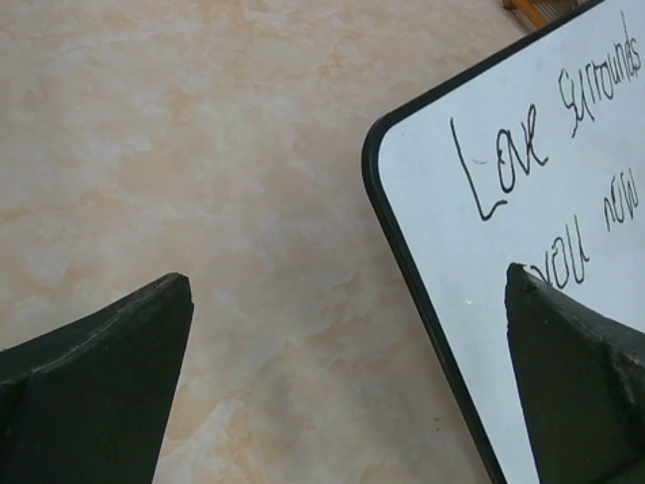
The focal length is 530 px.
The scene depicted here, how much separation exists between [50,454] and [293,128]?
396mm

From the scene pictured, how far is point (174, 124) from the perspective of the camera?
0.42 metres

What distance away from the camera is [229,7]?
1.679ft

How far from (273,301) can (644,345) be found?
29.5 cm

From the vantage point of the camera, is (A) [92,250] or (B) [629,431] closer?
(B) [629,431]

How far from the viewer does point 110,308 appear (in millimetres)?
116

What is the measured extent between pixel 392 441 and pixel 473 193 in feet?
0.60

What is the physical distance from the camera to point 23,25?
1.399 feet

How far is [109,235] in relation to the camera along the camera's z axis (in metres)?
0.36

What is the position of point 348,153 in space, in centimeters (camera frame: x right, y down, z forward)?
(2.3, -7.7, 46.1)

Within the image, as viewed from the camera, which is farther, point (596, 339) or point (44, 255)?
point (44, 255)

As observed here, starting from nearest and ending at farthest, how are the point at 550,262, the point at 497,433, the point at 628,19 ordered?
the point at 497,433, the point at 550,262, the point at 628,19

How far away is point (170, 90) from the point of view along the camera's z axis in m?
0.44

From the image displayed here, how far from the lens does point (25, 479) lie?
0.256 feet

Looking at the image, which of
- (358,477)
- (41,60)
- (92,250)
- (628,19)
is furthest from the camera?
(41,60)

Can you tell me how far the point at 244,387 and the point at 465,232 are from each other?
0.18 m

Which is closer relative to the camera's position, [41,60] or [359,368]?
[359,368]

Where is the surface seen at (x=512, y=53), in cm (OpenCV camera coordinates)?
(10.3, -10.2, 27.8)

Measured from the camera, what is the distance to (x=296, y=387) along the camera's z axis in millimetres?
345

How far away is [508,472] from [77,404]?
22.1 centimetres

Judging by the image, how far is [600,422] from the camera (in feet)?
0.29

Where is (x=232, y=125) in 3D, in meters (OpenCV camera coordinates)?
(-0.075, -0.097, 0.439)

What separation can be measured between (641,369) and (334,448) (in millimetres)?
280
